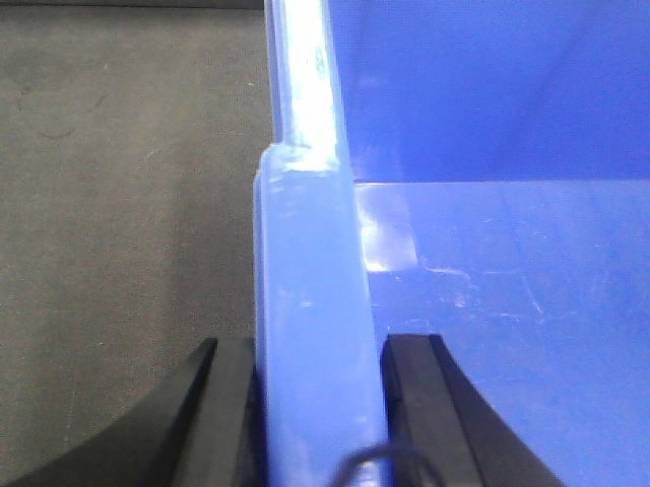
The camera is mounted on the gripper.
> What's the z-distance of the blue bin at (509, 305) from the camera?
Somewhere near 297 millimetres.
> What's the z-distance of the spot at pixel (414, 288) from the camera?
Somewhere near 297 millimetres.
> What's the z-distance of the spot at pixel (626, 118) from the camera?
Somewhere near 285 millimetres.
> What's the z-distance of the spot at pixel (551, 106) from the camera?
Somewhere near 279 millimetres.
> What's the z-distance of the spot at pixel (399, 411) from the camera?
Somewhere near 87 millimetres.
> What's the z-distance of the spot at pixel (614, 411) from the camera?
Somewhere near 271 millimetres.
